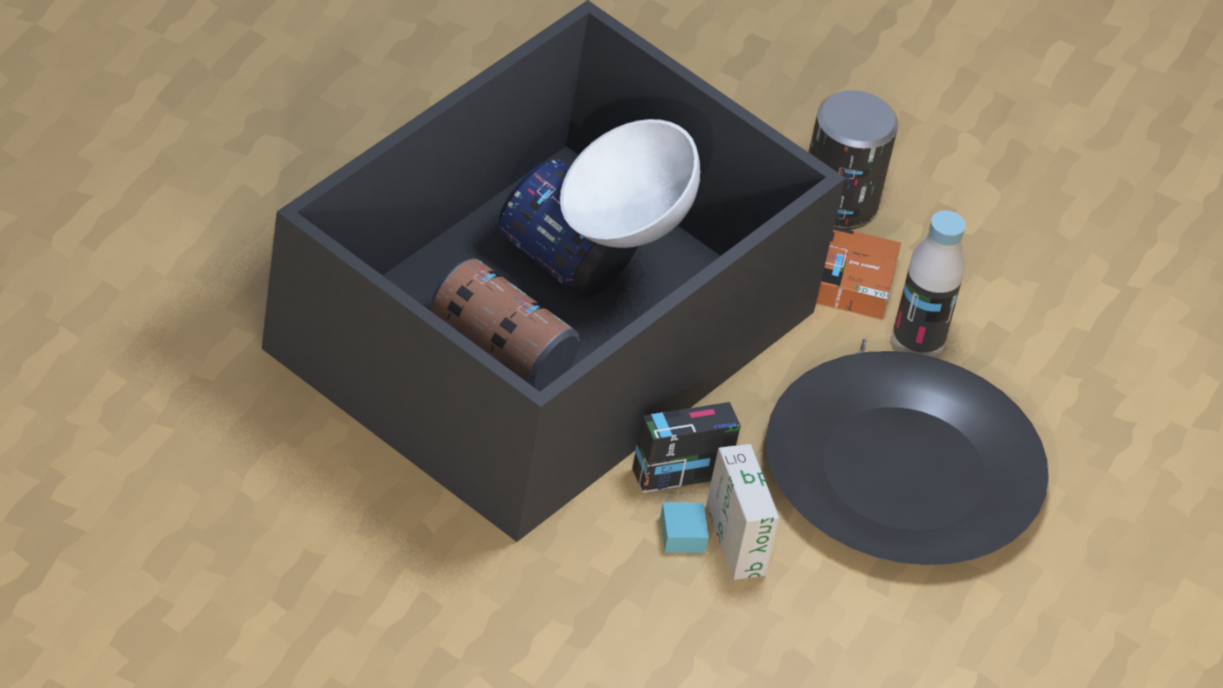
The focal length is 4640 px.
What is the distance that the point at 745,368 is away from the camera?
4.084 metres

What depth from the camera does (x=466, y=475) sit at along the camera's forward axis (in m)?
3.911

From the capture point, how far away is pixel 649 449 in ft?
12.896

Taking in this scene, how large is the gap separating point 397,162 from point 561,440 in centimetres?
30.9

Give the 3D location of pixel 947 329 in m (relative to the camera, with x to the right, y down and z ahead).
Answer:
(0.297, -0.013, 4.100)

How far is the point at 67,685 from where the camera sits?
3.743 meters

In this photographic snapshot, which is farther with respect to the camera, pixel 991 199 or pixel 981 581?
pixel 991 199

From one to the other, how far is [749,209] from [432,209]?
281mm

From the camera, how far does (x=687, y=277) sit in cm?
414.8

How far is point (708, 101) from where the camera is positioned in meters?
4.074

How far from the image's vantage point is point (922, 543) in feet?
12.976

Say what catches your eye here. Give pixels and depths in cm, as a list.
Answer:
- box [742,512]: 386.8 cm
- bottle [931,288]: 404.7 cm

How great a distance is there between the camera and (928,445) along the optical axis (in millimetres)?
4044

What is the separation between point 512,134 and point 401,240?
0.146 m

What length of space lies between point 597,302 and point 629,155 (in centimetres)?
13.6

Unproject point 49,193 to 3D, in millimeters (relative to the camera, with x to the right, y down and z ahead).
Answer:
(-500, -134, 4121)

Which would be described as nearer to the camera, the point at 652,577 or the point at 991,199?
the point at 652,577
